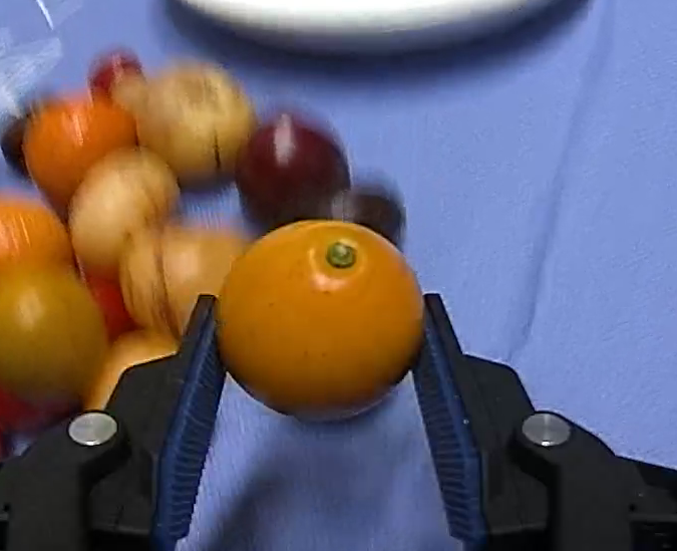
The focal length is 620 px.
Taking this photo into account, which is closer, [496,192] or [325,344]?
[325,344]

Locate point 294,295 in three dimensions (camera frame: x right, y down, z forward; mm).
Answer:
(-7, 3, 99)

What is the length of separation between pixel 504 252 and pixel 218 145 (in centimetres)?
10.9

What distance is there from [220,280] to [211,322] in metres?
0.07

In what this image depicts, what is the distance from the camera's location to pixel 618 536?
0.06 m

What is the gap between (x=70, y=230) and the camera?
0.642 feet

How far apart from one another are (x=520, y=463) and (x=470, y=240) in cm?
14.0

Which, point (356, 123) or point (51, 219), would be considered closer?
point (51, 219)

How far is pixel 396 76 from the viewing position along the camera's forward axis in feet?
0.85

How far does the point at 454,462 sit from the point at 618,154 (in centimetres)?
18.2

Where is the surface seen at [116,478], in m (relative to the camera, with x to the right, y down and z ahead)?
(-0.028, 0.027, 0.073)

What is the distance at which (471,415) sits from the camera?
0.08 meters

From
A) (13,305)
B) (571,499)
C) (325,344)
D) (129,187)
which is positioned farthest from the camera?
(129,187)

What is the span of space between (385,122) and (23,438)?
182 mm

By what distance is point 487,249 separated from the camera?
0.21 m

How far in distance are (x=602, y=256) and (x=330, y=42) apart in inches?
5.84

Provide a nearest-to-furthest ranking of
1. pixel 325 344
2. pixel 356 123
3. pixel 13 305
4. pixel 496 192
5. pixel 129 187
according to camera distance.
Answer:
pixel 325 344, pixel 13 305, pixel 129 187, pixel 496 192, pixel 356 123

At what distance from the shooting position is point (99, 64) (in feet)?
0.85

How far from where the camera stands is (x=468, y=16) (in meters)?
0.24

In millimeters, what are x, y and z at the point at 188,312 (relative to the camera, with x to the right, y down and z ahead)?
(-42, 11, 170)

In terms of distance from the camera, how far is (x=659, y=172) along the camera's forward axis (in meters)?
0.21

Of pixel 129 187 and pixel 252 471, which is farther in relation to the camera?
pixel 129 187

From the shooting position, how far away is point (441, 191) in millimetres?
222
